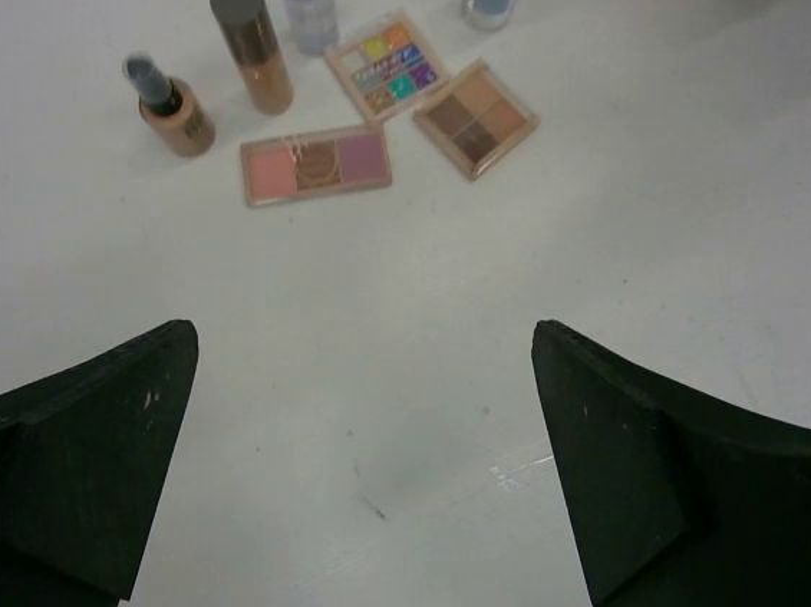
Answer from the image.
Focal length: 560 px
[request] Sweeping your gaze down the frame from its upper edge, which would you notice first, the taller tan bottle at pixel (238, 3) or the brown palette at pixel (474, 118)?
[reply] The taller tan bottle.
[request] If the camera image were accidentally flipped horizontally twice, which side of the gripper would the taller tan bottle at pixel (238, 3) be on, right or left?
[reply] Left.
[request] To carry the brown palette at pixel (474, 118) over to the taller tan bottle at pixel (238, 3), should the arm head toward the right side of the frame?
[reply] No.
